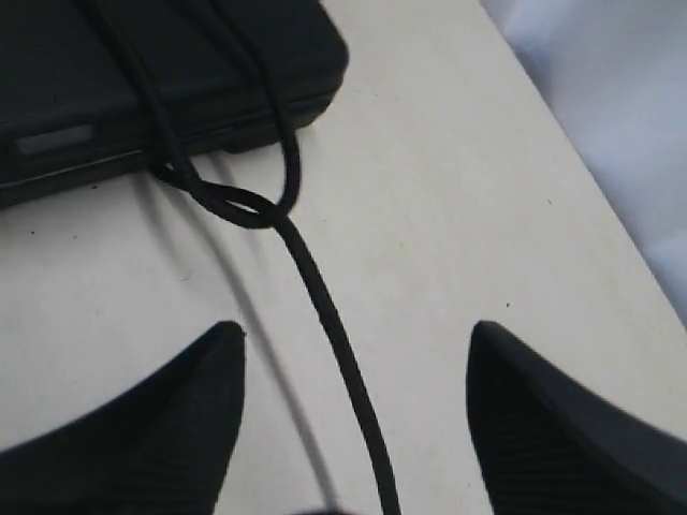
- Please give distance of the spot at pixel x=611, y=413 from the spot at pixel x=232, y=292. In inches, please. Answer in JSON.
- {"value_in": 7.7}
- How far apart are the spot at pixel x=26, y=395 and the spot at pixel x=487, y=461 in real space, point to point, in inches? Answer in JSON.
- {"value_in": 6.9}
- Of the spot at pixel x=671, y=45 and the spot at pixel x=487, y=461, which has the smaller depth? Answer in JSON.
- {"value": "spot at pixel x=487, y=461"}
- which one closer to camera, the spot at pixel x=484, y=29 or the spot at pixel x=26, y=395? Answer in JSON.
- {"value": "spot at pixel x=26, y=395"}
